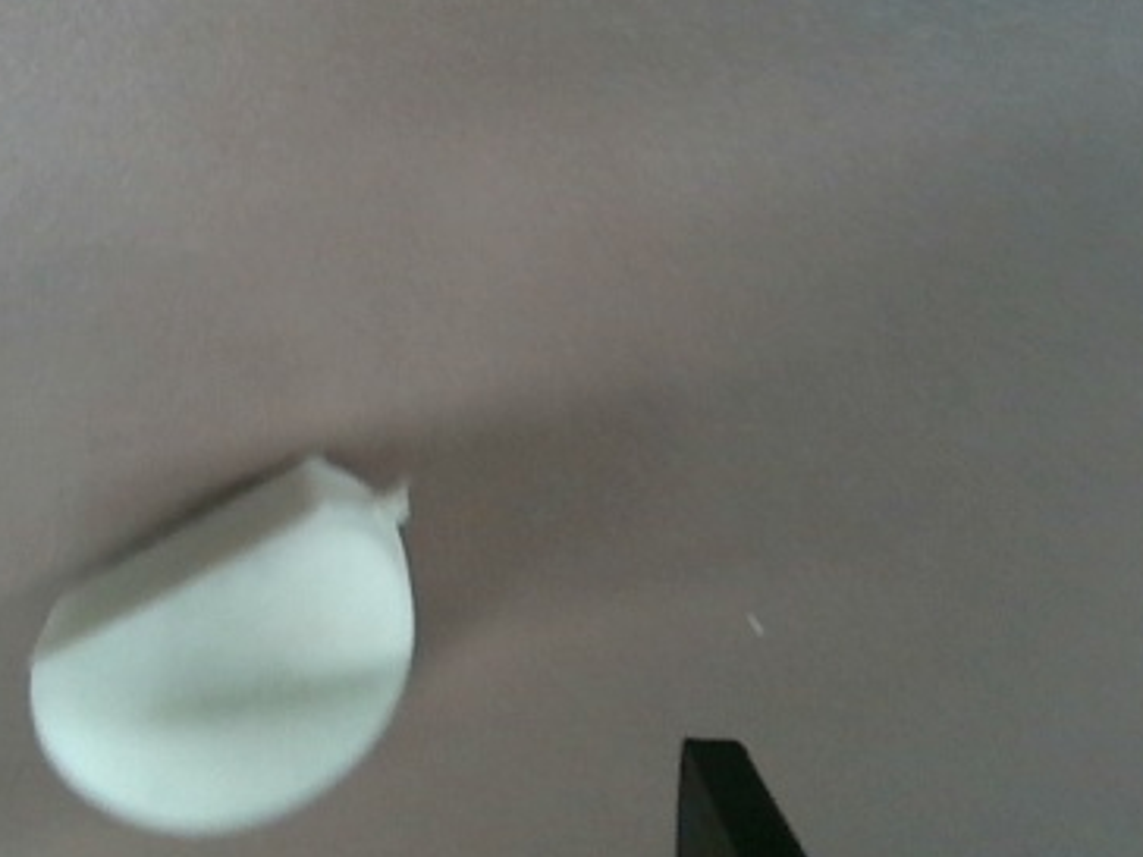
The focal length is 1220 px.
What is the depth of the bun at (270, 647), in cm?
19.7
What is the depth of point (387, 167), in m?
0.205
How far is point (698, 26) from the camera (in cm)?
20.2
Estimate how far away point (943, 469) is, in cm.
22.1
